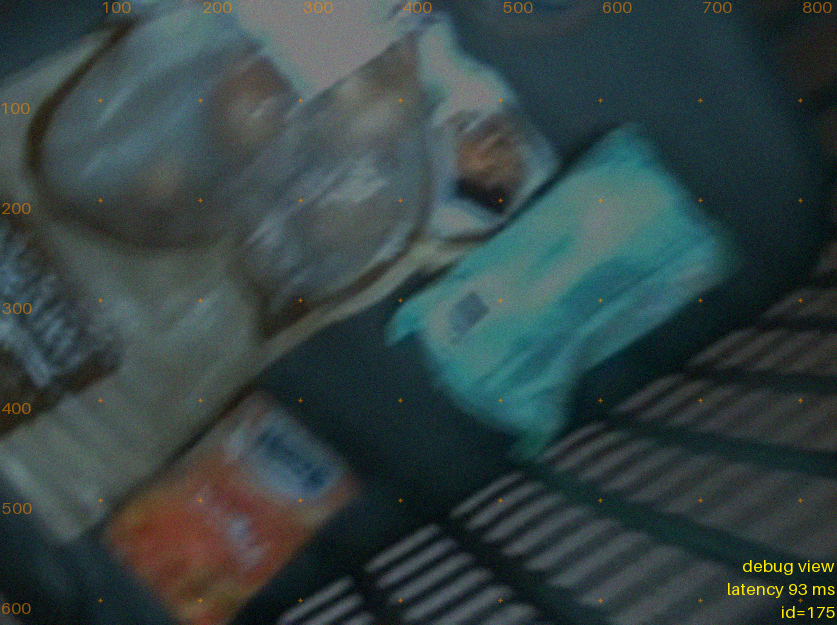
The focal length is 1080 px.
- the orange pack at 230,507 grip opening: 5 cm
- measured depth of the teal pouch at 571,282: 41 cm
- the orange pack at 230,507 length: 7 cm
